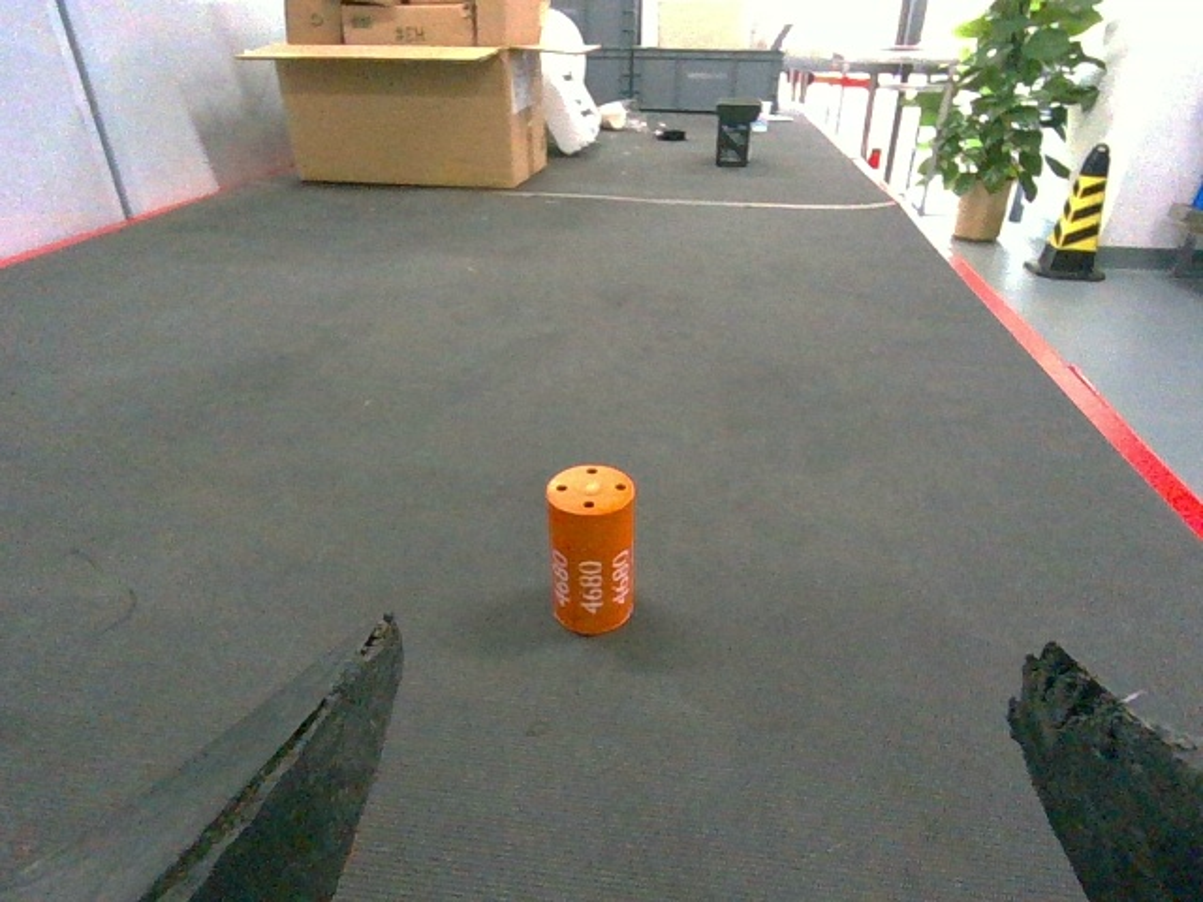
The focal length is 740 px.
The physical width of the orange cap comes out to 43 mm.
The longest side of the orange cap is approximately 92 mm.
